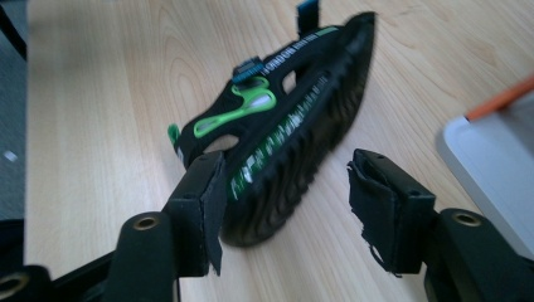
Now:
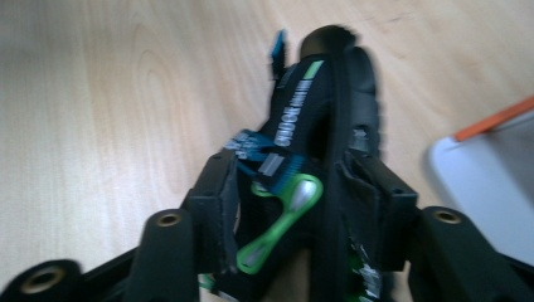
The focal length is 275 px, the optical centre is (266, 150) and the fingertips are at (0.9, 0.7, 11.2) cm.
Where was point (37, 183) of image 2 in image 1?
[92, 171]
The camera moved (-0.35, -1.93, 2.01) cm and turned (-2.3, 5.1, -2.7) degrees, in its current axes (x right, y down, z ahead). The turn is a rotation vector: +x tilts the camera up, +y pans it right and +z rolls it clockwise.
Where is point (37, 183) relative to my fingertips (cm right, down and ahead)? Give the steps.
Match in image 1: (92, 171)
Lens distortion: small
With the camera's turn undone = (92, 171) rotated by (2.3, -5.1, 2.7) degrees = (55, 152)
Shift in y = 152 - 183 = -31 px
Pixels from centre = 152 - 150 = 2 px
Depth = (focal length * move down - pixels from centre * move ahead) / shift = (275 * (-1.93) - 2 * 2.01) / (-31) = (-530.75 - 4.02) / (-31) = -534.77 / (-31) = 17.3 cm
Right of the camera: about -14.6 cm
Down from the camera: about 2.1 cm
From the fingertips = (right, down, depth) - fingertips = (-14.6, 2.1, 17.3) - (0.9, 0.7, 11.2) = (-15.5, 1.4, 6.1) cm
Between the fingers? no
